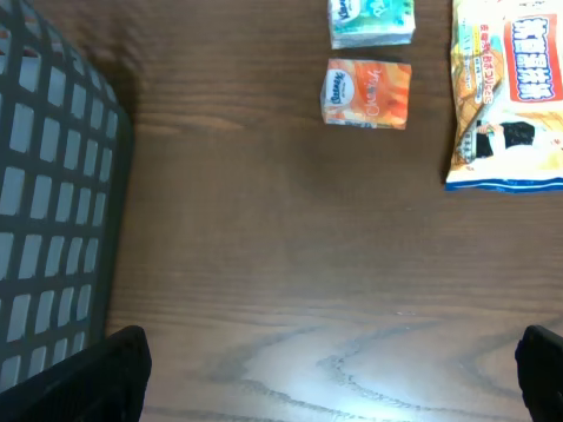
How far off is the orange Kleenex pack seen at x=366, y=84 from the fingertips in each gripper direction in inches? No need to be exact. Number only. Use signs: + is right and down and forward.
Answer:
+1, -1, +11
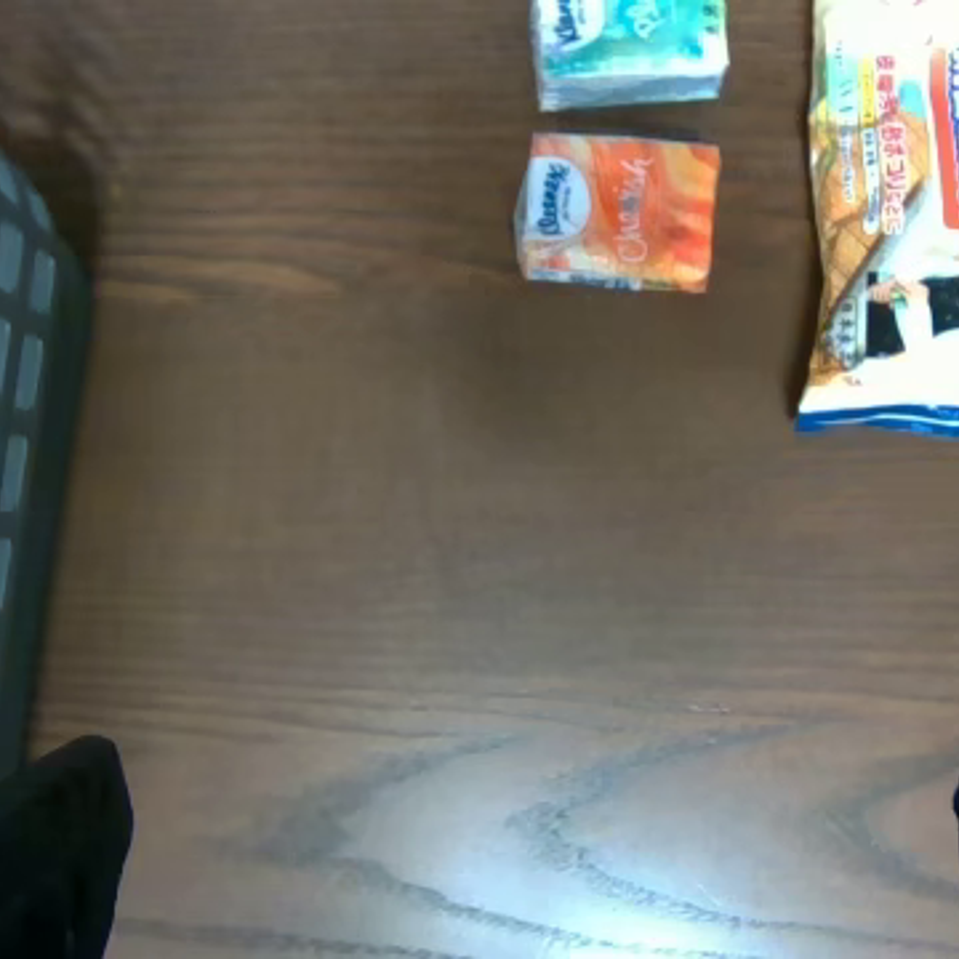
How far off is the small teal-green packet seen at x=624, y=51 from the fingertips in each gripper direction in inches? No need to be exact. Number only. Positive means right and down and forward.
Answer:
+1, -3, +12
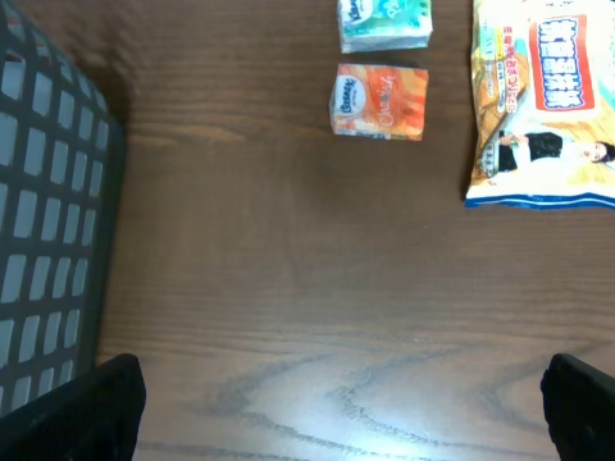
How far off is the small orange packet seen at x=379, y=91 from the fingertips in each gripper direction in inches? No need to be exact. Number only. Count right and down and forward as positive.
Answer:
+1, -1, +11
